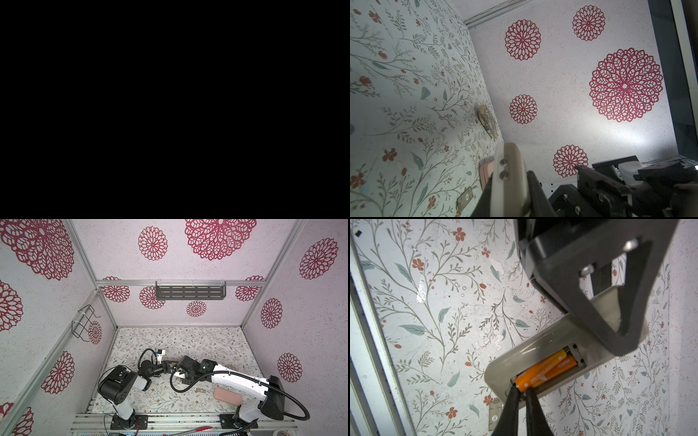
How far from the camera would you say the remote control at (500, 375) is? Answer in m. Answer in JSON. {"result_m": 0.094}
Up or down, in the image from the gripper's camera, to point the fingers at the remote control at (500, 375)? Answer in JSON. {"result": "up"}
Compute the lateral displacement of the remote control at (500, 375) from the center of the fingertips. Answer in m. Answer in JSON. Count left as positive. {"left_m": 0.016}
